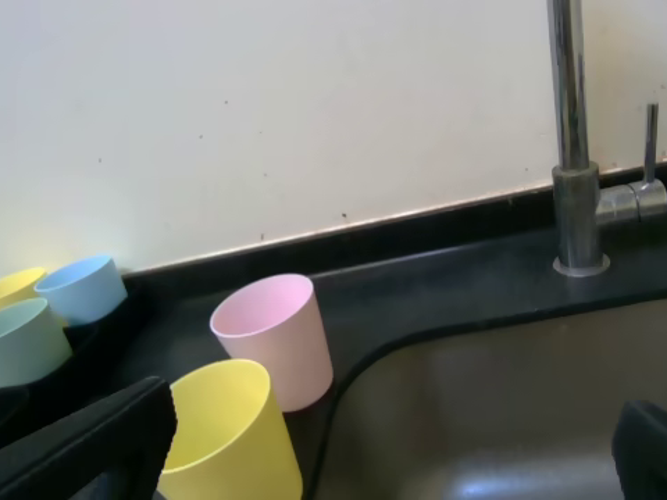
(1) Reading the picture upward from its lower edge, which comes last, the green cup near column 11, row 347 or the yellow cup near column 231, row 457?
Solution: The green cup.
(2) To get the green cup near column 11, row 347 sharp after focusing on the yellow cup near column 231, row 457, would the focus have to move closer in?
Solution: No.
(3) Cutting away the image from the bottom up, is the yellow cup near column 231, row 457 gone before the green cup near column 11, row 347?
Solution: Yes.
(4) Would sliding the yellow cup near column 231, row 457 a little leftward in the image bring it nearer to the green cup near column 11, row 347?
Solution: Yes.
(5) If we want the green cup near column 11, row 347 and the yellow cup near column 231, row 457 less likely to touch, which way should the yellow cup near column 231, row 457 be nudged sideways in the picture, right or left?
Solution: Right.
